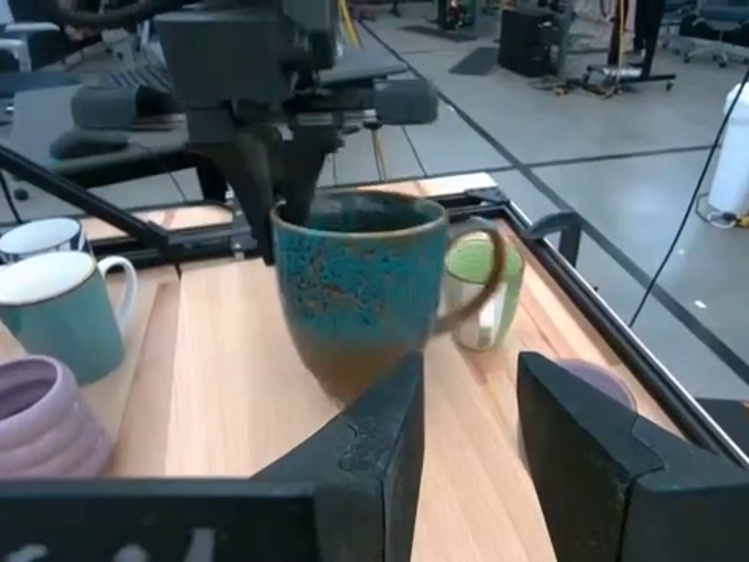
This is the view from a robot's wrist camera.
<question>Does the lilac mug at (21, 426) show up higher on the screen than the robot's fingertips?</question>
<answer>no</answer>
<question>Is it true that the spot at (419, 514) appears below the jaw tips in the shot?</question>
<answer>yes</answer>
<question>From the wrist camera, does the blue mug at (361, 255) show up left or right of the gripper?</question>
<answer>left</answer>
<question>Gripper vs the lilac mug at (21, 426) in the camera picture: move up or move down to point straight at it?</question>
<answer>down</answer>
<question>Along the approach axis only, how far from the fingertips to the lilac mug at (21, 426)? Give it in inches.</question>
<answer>8.6</answer>
